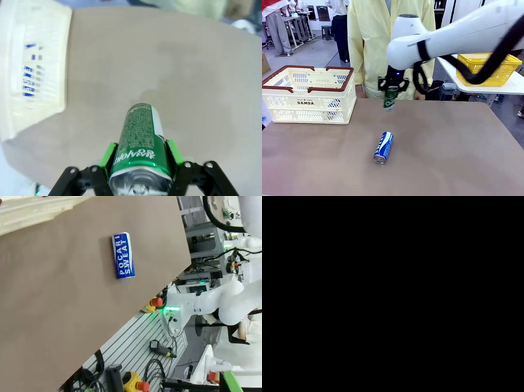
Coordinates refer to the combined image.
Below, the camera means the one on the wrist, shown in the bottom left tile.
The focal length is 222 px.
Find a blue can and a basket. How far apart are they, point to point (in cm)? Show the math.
Blue can: at (122, 255), depth ≈ 61.6 cm
Basket: at (28, 208), depth ≈ 25.5 cm
Offset across the image ≈ 9.4 cm
Depth offset = 61.6 - 25.5 = 36.1 cm
Total distance = √(offset across the image² + depth offset²) = √(9.4² + 36.1²) = 37.3 cm
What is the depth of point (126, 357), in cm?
89.2
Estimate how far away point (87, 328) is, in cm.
55.1
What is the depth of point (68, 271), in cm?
49.1
